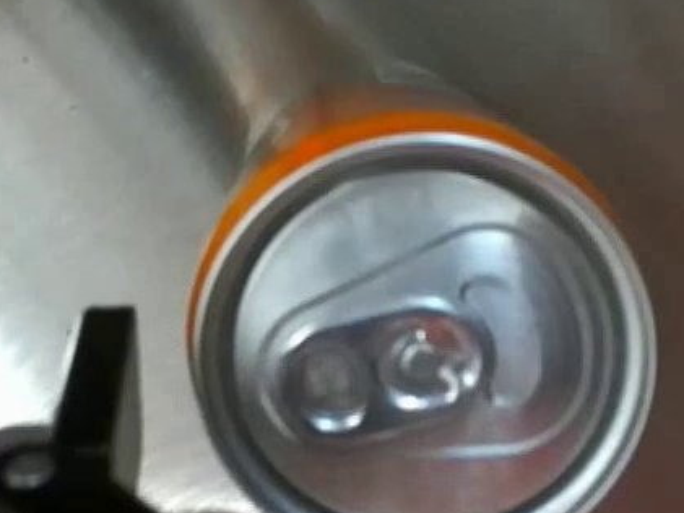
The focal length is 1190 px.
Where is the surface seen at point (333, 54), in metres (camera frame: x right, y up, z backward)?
(-0.002, 0.039, -0.227)

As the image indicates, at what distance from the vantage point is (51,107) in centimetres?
22.4

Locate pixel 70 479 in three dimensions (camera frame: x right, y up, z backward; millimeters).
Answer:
(-26, -22, -114)

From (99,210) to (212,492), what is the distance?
0.201 ft

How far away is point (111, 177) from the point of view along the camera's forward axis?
22.7cm

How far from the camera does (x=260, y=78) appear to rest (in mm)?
226

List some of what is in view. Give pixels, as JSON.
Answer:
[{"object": "orange can", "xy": [426, 356]}]

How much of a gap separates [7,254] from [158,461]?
51 millimetres

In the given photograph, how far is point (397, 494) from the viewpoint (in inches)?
6.22

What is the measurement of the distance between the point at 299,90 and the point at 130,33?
34mm

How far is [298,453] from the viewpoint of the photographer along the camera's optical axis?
15.7cm

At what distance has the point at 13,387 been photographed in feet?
0.764

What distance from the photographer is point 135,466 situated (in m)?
0.144

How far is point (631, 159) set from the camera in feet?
0.765
